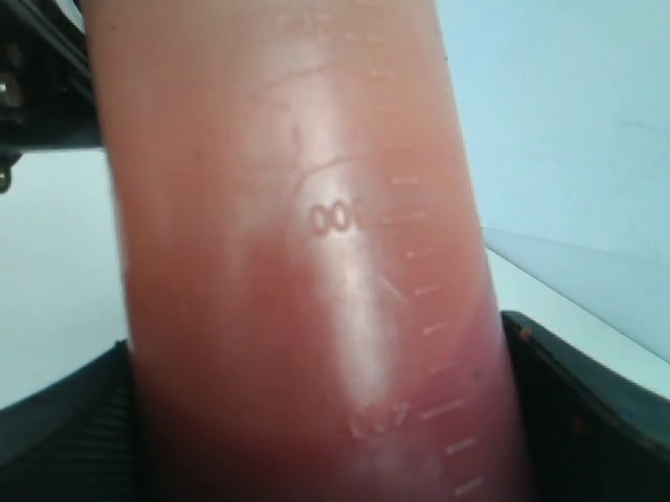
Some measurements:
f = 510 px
**Find the depth of the bottle at (303, 283). Answer in a sentence. Don't guess: give "NOT_FOUND" if it isn't shown.**
Along the camera's viewing axis, the bottle at (303, 283) is 3.0 inches out.

**In this picture, how far from the camera is the point at (634, 350)? Answer in a sentence.**
From the lens, the point at (634, 350) is about 14.8 inches away.

**The point at (252, 60) is it farther from camera than the point at (64, 293)? (yes/no)**
no

